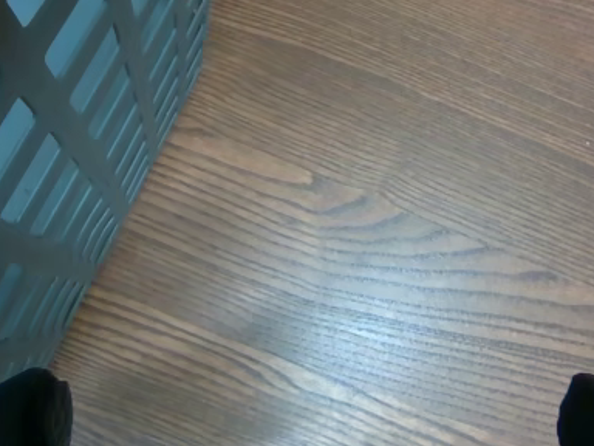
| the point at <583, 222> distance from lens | 36.4 cm. |
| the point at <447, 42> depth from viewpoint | 38.1 cm. |
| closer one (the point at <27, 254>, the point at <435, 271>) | The point at <27, 254>. |
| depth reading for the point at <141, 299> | 31.4 cm. |
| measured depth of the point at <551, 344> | 34.2 cm. |
